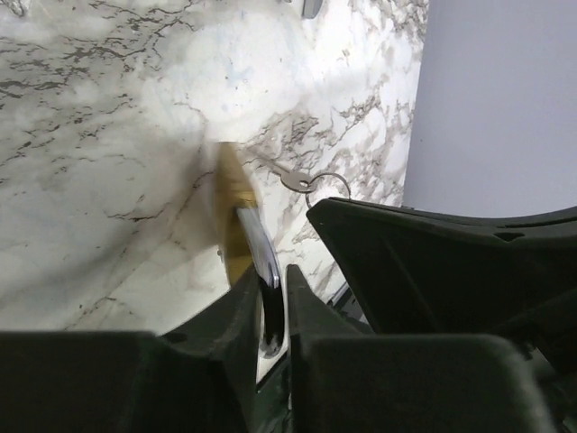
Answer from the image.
What lateral offset separates the padlock @ 230,213 from the gripper's fingertips? [centimeters] Count right as positive. -> -2.1
How far forward must the end effector still travel before its fingertips draw even with the padlock @ 230,213? [centimeters] -> 2.3
